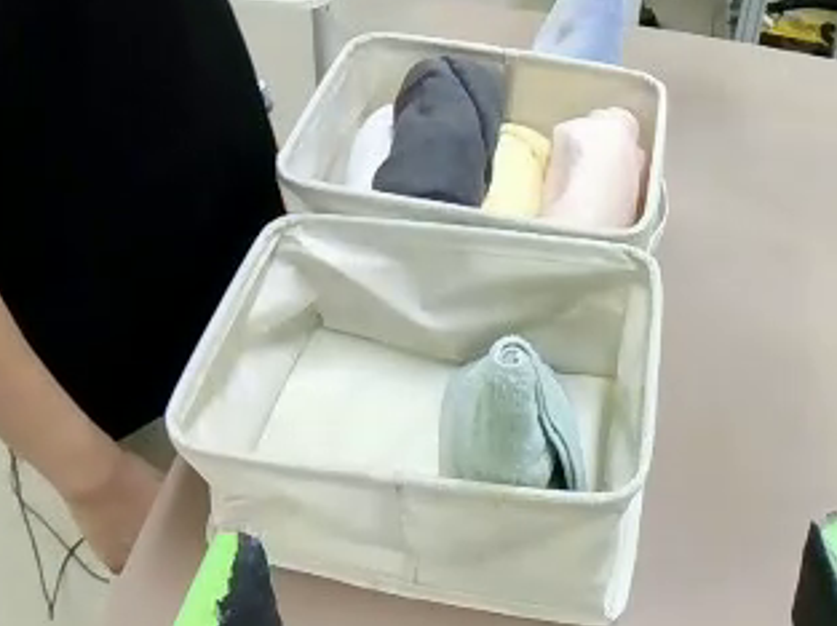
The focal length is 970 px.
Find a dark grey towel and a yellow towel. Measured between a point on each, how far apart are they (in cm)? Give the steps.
Dark grey towel: at (447, 105), depth ≈ 76.4 cm
Yellow towel: at (525, 151), depth ≈ 83.1 cm
Difference in the image plane ≈ 6.9 cm
Depth difference = 83.1 − 76.4 = 6.7 cm
Total distance = √(difference in the image plane² + depth difference²) = √(6.9² + 6.7²) = 9.6 cm
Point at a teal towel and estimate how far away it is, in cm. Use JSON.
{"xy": [506, 424], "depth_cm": 51.7}
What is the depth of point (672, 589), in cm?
61.4
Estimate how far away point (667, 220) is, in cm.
88.9
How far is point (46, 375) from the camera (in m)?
0.627
